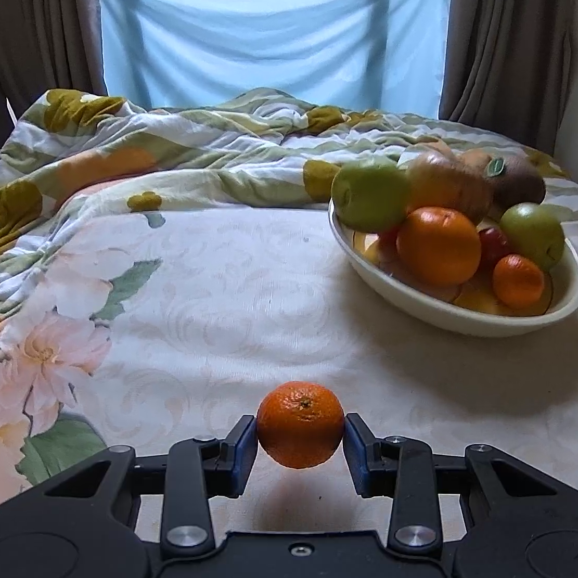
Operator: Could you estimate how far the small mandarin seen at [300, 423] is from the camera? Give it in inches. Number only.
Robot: 5.1
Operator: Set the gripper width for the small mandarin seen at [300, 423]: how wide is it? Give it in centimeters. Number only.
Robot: 3.1
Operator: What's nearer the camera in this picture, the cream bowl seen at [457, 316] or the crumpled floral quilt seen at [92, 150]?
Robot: cream bowl
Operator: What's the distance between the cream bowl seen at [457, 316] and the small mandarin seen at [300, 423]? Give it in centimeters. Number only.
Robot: 11.0
